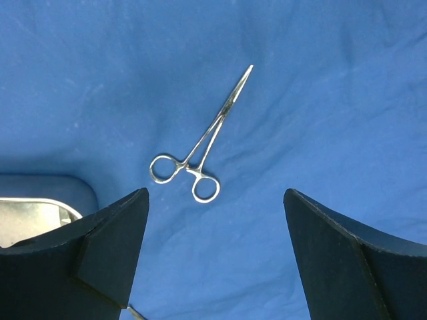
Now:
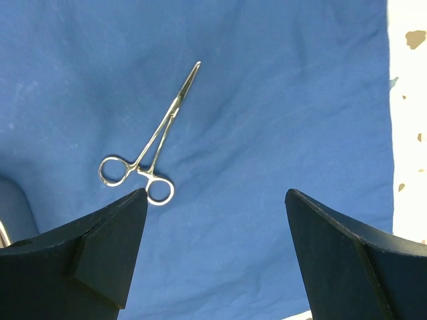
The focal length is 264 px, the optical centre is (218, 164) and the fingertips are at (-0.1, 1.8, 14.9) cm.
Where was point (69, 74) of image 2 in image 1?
[133, 77]
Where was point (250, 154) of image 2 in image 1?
[293, 154]
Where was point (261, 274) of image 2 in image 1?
[296, 275]
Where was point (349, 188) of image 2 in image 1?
[390, 189]
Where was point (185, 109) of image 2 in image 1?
[235, 111]
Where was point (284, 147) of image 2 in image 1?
[327, 147]
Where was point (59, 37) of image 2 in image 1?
[127, 43]
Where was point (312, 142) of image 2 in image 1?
[355, 143]
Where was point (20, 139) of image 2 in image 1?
[82, 138]
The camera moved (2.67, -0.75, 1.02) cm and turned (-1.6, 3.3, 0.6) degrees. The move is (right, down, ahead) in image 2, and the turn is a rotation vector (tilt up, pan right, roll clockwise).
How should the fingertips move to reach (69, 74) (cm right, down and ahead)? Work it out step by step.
Same point in image 1: (133, 77)
Lens distortion: small
Without the rotation = (133, 77) rotated by (1.6, -3.3, -0.6) degrees = (114, 68)
Shift in x = 114 − 69 = 45 px
Pixels from centre = 114 − 218 = -104 px
Depth = (focal length × move right − pixels from centre × move ahead) ÷ shift = (264 × 2.67 − (-104) × 1.02) ÷ 45 = (704.88 − (-106.08)) ÷ 45 = 810.96 ÷ 45 = 18.0 cm
Right of the camera ≈ -10.3 cm
Down from the camera ≈ -6.2 cm
Offset = (right, down, depth) − fingertips = (-10.3, -6.2, 18.0) − (-0.1, 1.8, 14.9) = (-10.2, -8.0, 3.1) cm
Would closing now pinch that exact spot? no
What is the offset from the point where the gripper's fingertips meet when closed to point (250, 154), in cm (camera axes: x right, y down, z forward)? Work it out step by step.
Same point in image 1: (293, 154)
Lens distortion: small
Without the rotation = (293, 154) rotated by (1.6, -3.3, -0.6) degrees = (277, 146)
Shift in x = 277 − 250 = 27 px
Pixels from centre = 277 − 218 = 59 px
Depth = (focal length × move right − pixels from centre × move ahead) ÷ shift = (264 × 2.67 − 59 × 1.02) ÷ 27 = (704.88 − 60.18) ÷ 27 = 644.7 ÷ 27 = 23.9 cm
Right of the camera = (x − centre x) × depth ÷ focal length = (250 − 218) × 23.9 ÷ 264 = 2.9 cm
Down from the camera = (y − centre y) × depth ÷ focal length = (154 − 164) × 23.9 ÷ 264 = -0.9 cm
Offset = (right, down, depth) − fingertips = (2.9, -0.9, 23.9) − (-0.1, 1.8, 14.9) = (3.0, -2.7, 9.0) cm
Would closing now pinch that exact spot? no
